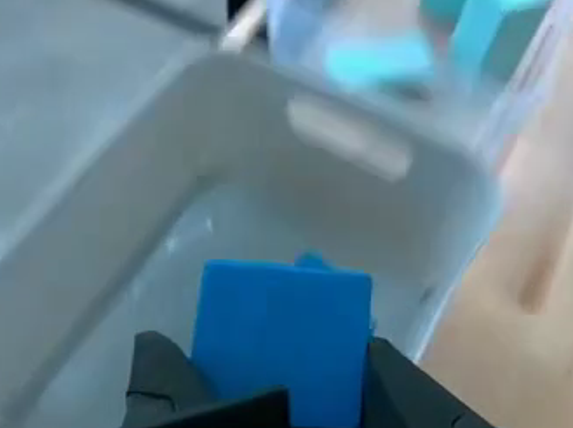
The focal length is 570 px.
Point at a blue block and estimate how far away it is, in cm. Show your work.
Pixel: (281, 340)
Edge pixels: (193, 337), (364, 354)
Size in the image = sqrt((364 - 193)^2 + (354 - 337)^2) = 172 px
Real size: about 2.8 cm
Depth = focal length * real size / size in the image = 570 * 2.8 / 172 = 9.3 cm
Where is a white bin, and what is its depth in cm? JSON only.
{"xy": [51, 329], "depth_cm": 22.7}
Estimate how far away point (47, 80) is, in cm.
139.1
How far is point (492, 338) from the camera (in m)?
0.263
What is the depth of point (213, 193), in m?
0.285
